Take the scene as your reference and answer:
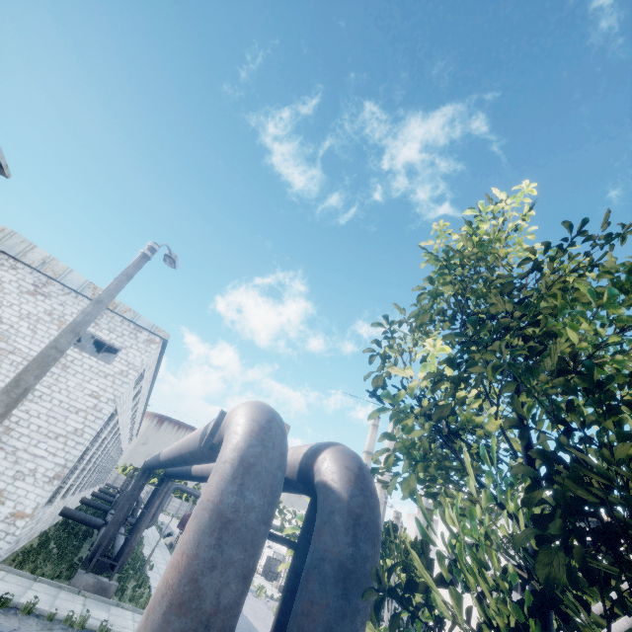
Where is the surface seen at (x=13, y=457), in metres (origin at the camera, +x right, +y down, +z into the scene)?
(-13.18, 6.17, 13.77)

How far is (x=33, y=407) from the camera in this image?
14.7 m

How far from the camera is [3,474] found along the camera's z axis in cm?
1343

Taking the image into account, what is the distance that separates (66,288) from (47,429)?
7329 millimetres

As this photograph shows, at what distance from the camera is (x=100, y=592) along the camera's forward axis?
1311 centimetres

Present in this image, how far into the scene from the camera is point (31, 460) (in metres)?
14.0

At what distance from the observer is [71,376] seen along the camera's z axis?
15867 millimetres

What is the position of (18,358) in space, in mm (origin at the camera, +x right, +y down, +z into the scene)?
(-14280, 2060, 15156)

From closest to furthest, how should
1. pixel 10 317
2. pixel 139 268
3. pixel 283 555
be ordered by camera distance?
pixel 139 268, pixel 10 317, pixel 283 555

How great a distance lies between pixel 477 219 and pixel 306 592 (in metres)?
4.34

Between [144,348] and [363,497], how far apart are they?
1830 cm

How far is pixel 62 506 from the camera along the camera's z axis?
21.0 m

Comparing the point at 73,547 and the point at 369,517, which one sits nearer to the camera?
the point at 369,517

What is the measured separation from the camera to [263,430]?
269 cm

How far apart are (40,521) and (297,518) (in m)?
21.0

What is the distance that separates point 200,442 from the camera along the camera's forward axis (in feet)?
13.7

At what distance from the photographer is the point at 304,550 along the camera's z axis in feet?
10.3

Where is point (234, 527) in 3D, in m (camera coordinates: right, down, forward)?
(-0.55, 1.43, 2.13)

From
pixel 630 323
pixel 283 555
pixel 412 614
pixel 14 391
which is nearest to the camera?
pixel 412 614

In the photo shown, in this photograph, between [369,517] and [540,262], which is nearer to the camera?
[369,517]

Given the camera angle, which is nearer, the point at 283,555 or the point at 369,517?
the point at 369,517

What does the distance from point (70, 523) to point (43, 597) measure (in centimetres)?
1504

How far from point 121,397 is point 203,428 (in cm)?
1580
